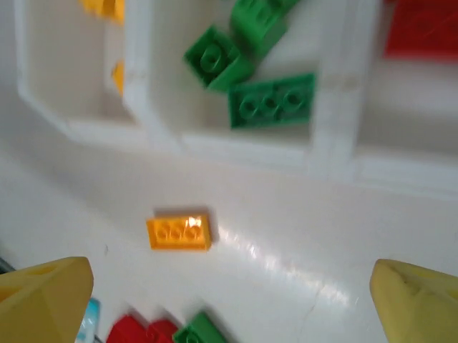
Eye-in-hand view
Question: Taking the green brick near x=282, y=101 as the starting point, is the orange lego near x=172, y=232 up or down in the frame?
Answer: down

Question: In the photo, is the green brick near x=282, y=101 right or left of the orange lego near x=172, y=232?
Answer: right

Question: Thinking about the orange lego near x=172, y=232, would the glossy red brick near x=424, y=33 need to go farther away from the camera or closer to the camera to end up in the same spot?
Answer: farther

